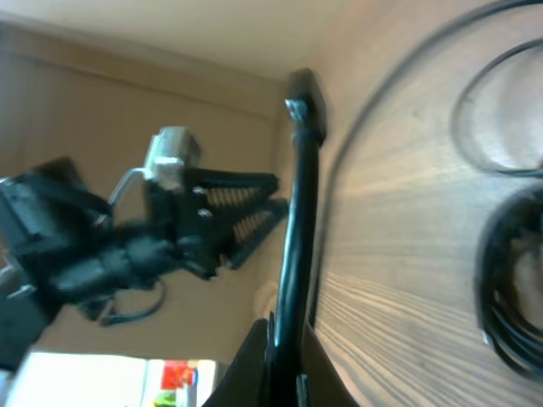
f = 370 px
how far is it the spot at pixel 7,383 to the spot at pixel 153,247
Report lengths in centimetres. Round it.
About 17 centimeters.
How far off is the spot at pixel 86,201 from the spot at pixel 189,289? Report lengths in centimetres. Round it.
About 72 centimeters.
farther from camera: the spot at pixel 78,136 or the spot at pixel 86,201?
The spot at pixel 78,136.
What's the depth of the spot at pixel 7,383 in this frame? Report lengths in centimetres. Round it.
About 30 centimeters.
